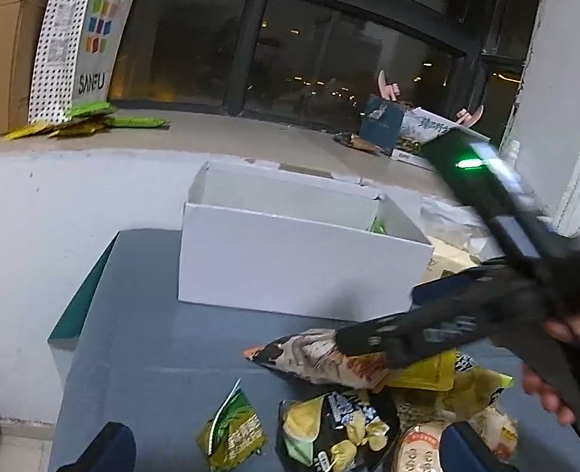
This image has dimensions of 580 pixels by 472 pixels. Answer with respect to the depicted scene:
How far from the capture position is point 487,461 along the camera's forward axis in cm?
7.5

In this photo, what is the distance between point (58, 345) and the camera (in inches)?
23.47

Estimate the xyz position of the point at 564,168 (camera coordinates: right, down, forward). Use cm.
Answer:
(65.9, -20.6, 71.6)

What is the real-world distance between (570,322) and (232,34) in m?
1.05

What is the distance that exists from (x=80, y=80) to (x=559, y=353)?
34.74 inches

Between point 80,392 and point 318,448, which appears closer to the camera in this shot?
point 318,448

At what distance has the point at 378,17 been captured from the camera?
3.132 ft

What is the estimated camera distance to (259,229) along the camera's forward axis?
0.37 metres

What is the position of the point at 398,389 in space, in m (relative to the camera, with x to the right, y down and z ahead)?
(0.096, 0.130, 0.292)

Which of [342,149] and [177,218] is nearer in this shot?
[177,218]

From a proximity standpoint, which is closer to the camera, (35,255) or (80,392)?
(80,392)

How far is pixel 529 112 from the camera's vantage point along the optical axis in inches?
32.36

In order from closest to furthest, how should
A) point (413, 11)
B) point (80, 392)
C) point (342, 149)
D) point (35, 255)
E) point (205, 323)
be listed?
point (80, 392) < point (205, 323) < point (35, 255) < point (342, 149) < point (413, 11)

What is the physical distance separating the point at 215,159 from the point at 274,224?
0.723 ft

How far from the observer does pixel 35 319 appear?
1.848ft

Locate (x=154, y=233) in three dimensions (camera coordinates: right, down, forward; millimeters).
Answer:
(-206, -10, 542)

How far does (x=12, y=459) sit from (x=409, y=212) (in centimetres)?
108.4

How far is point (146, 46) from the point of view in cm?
89.4

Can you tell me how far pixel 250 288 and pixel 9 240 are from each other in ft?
1.44

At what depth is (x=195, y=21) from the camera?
894 millimetres

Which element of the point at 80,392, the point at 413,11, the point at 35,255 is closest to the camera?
the point at 80,392

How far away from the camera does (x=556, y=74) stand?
2.380 feet

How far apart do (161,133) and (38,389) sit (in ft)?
1.99
